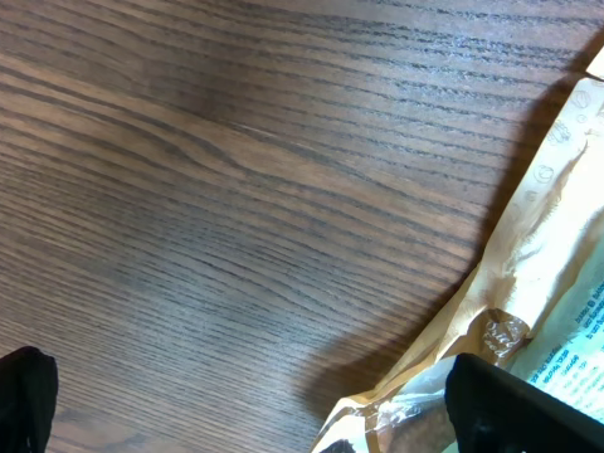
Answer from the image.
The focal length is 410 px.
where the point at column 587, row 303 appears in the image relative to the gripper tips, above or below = above
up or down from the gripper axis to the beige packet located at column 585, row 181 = up
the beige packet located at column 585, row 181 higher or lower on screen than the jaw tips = higher
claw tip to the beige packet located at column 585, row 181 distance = 12 cm
